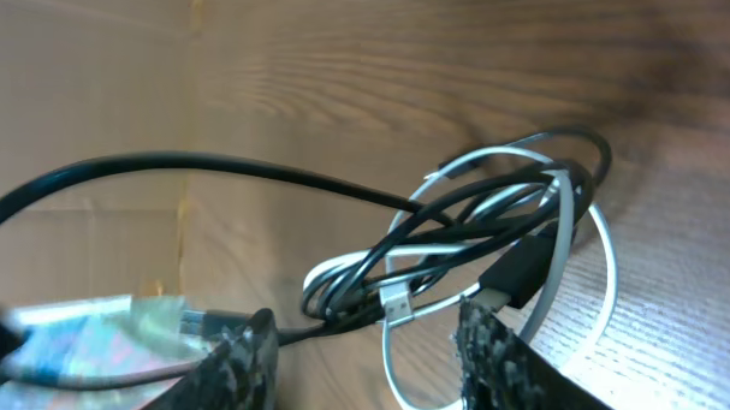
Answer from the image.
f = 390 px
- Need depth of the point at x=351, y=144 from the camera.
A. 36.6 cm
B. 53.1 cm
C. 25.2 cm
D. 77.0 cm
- A
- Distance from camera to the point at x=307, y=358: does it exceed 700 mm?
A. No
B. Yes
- A
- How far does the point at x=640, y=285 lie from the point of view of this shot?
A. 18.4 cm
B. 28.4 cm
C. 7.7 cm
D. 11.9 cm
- A
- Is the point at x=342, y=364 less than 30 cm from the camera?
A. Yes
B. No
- B
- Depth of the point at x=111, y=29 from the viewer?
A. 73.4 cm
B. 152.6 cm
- A
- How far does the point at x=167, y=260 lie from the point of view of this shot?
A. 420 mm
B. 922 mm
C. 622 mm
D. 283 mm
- B
